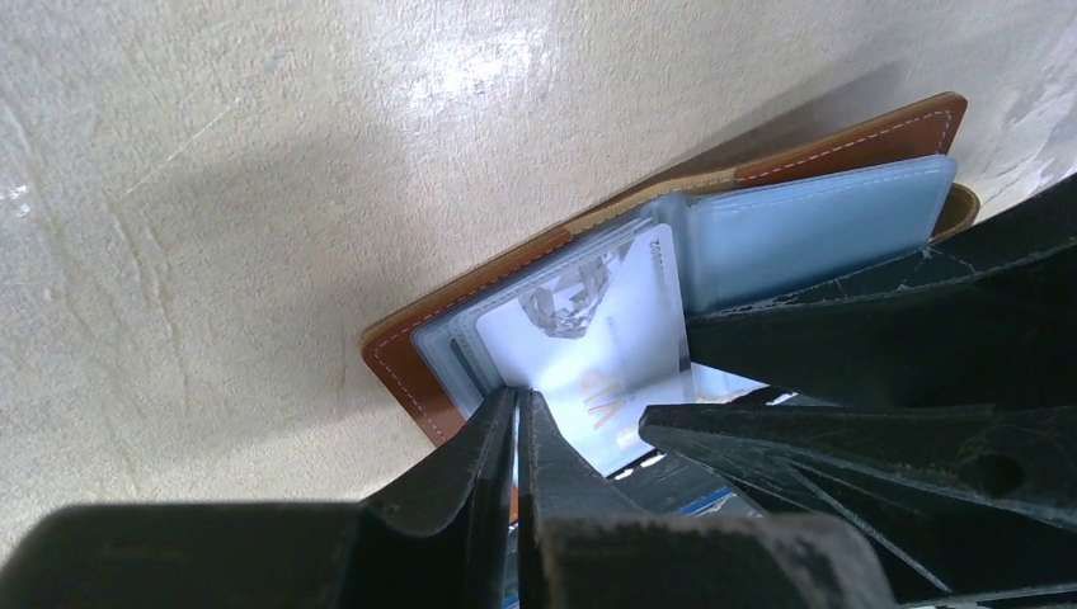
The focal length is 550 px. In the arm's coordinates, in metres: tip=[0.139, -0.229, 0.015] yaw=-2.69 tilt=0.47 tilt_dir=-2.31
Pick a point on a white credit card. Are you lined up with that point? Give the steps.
White credit card: pixel (584, 341)
Where the gripper would land: (501, 371)
Gap right in the image ≈ 0.022 m
Gap up in the image ≈ 0.011 m
Image right, in the arm's axes = (cos(yaw), sin(yaw)) = (cos(-2.69), sin(-2.69)) = (-0.900, -0.436)
Image up, in the arm's axes = (-sin(yaw), cos(yaw)) = (0.436, -0.900)
Move = gap right * image right + gap up * image up = 0.022 * (-0.900, -0.436) + 0.011 * (0.436, -0.900) = (-0.015, -0.019) m
Target = tip + move = (0.139, -0.229) + (-0.015, -0.019) = (0.124, -0.248) m
Distance to move = sqrt((-0.015)^2 + (-0.019)^2) = 0.024 m
Lined up (within 0.02 m)? 0.024 >= 0.02, so no
